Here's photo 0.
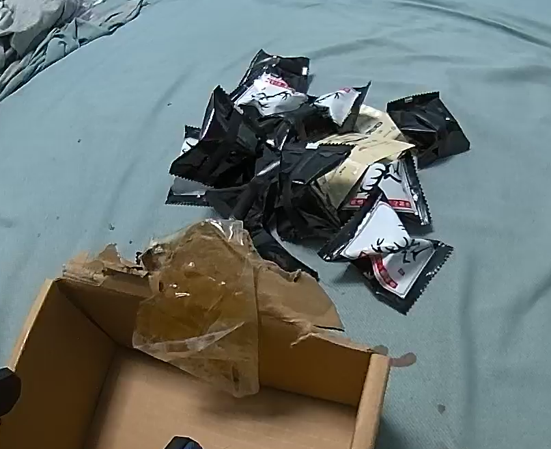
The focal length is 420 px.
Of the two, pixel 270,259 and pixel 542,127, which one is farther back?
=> pixel 542,127
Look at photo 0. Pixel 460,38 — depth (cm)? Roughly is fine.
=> around 48 centimetres
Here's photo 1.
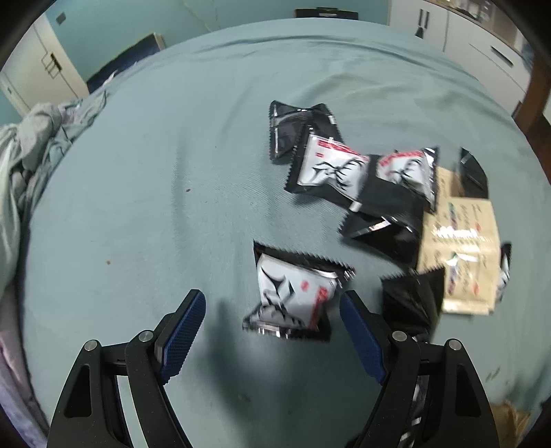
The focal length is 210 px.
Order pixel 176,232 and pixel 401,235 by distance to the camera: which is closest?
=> pixel 401,235
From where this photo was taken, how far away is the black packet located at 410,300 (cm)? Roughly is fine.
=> around 10 centimetres
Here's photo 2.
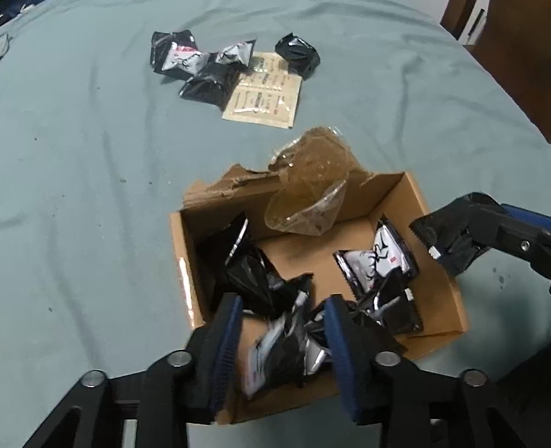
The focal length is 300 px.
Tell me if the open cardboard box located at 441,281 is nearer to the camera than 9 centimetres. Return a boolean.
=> false
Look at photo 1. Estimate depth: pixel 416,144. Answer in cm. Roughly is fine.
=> around 17 centimetres
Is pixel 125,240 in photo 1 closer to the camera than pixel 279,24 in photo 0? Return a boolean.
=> true
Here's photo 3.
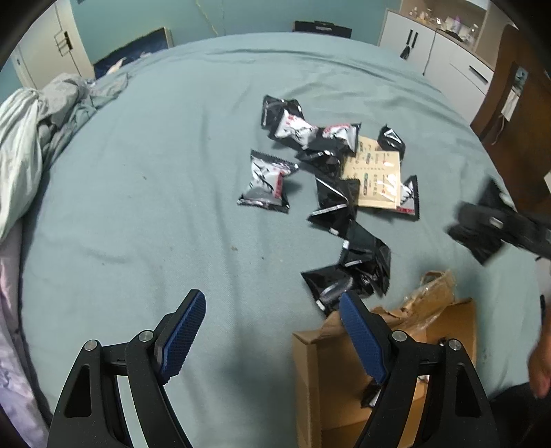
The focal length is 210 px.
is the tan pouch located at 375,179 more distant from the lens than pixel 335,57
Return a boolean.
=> false
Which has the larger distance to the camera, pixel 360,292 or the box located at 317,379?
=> pixel 360,292
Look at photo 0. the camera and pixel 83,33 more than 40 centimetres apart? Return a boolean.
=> true
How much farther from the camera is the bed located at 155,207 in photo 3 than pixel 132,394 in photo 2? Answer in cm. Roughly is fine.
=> 17 centimetres
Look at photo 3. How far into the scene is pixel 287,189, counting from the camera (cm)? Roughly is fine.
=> around 25 centimetres
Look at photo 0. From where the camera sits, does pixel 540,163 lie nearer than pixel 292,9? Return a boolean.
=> true
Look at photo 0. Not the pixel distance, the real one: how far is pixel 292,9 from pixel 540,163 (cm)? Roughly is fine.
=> around 46 centimetres
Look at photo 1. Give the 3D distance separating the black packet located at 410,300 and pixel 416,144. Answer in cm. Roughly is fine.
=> around 16 centimetres
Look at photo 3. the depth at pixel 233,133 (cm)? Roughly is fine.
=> around 28 centimetres
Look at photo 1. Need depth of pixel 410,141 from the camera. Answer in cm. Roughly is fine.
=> around 17 centimetres
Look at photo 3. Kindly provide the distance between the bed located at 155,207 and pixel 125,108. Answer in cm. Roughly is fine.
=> around 34 centimetres
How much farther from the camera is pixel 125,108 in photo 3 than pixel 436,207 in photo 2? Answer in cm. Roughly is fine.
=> 5 centimetres
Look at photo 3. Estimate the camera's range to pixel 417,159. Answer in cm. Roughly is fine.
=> around 28 centimetres
